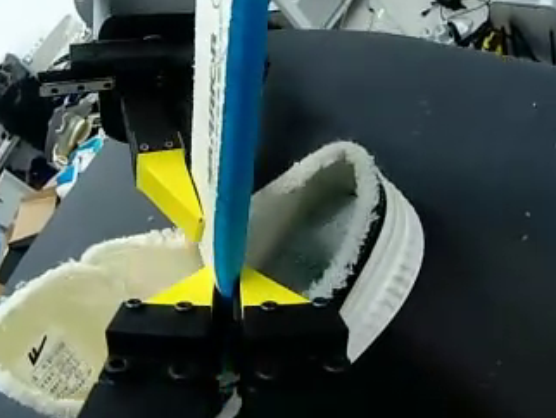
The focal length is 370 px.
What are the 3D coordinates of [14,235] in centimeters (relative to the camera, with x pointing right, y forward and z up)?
(-98.6, 113.4, -15.2)

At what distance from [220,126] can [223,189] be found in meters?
0.01

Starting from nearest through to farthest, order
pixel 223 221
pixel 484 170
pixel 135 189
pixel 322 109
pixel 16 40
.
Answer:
1. pixel 223 221
2. pixel 484 170
3. pixel 322 109
4. pixel 135 189
5. pixel 16 40

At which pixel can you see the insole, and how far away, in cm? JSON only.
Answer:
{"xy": [230, 78], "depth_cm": 7.1}

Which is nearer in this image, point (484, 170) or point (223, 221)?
point (223, 221)

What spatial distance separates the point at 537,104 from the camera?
153mm

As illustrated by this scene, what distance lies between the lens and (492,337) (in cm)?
12.7

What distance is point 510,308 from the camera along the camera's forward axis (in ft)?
0.42

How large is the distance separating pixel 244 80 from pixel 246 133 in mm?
12

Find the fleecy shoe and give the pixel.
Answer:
(339, 234)

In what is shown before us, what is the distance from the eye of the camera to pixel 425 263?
0.16 metres

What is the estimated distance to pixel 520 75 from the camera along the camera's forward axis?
0.17 m

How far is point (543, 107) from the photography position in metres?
0.15

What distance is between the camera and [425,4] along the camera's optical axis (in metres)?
1.37

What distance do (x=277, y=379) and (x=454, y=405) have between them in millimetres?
100

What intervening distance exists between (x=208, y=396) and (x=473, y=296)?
0.403ft

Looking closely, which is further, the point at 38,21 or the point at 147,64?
the point at 38,21

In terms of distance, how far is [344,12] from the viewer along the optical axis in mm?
1647

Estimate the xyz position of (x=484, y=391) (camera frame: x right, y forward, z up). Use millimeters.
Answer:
(84, 118, -78)
